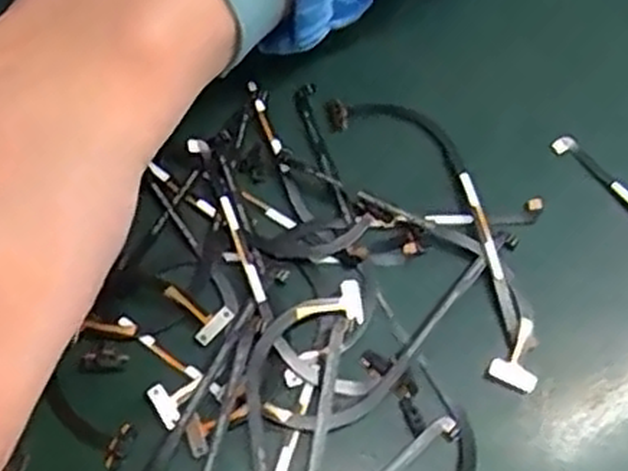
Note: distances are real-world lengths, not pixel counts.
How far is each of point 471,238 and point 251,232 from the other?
58 millimetres

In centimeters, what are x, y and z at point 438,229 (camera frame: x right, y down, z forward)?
(3.3, -0.2, 22.2)

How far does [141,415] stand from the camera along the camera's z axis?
19.7cm

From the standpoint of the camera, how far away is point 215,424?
0.636 ft

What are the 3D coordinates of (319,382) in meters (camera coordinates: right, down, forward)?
(0.001, 0.036, 0.201)

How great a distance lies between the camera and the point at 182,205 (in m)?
0.221

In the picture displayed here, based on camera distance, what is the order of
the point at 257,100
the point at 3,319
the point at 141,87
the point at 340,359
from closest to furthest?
the point at 3,319 < the point at 141,87 < the point at 340,359 < the point at 257,100

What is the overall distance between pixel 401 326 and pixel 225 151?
0.068 metres

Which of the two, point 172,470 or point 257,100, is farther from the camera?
point 257,100

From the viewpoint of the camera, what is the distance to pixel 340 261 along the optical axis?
216 mm

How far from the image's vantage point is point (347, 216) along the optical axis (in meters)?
0.222

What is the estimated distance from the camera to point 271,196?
22.4cm

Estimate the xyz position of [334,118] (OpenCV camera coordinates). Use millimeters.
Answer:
(6, -33, 235)

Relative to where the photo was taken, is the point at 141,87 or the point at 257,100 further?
the point at 257,100

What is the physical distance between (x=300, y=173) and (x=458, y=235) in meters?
0.046

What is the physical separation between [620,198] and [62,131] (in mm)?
150

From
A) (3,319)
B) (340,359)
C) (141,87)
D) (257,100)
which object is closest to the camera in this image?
(3,319)

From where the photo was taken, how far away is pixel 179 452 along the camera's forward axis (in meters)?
0.194

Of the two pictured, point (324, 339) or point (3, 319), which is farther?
point (324, 339)

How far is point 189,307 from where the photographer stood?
0.206 m

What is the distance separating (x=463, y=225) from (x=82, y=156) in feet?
0.344

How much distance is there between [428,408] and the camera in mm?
201

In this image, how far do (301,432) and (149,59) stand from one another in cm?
9.3
